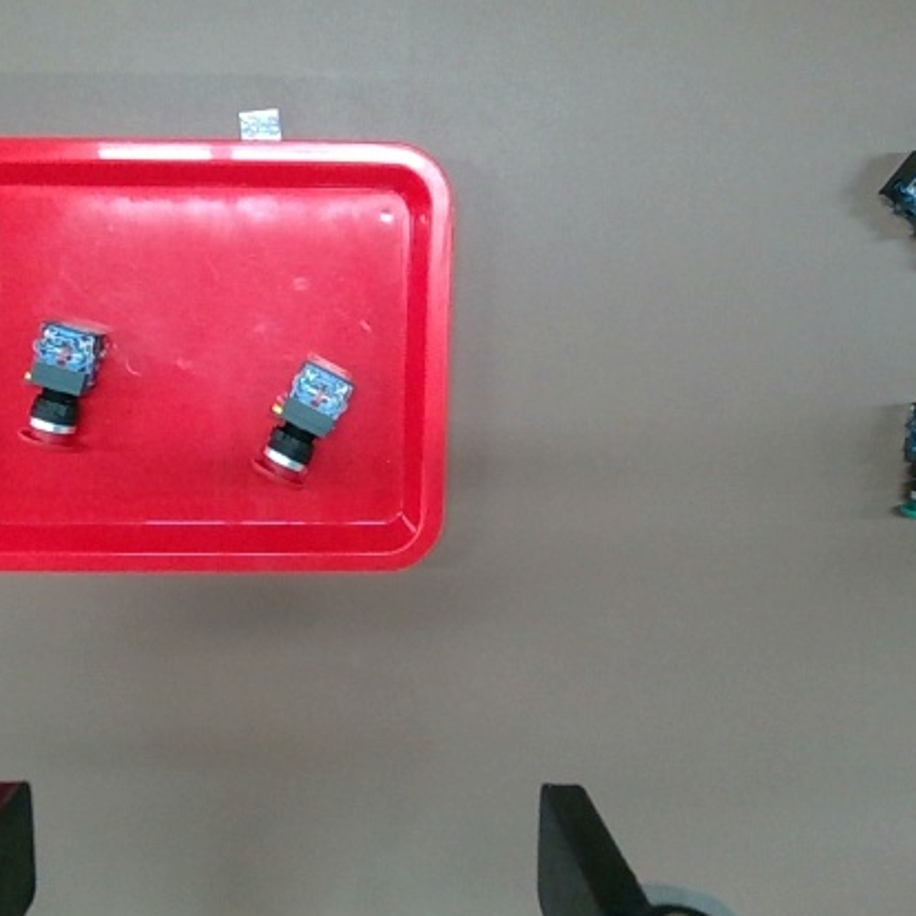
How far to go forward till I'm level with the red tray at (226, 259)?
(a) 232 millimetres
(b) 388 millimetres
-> (b)
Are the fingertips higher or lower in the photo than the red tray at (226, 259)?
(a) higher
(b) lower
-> (b)
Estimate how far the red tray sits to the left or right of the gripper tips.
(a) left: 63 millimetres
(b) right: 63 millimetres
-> (a)
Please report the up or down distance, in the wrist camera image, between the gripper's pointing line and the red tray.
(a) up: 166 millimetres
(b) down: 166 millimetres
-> (a)
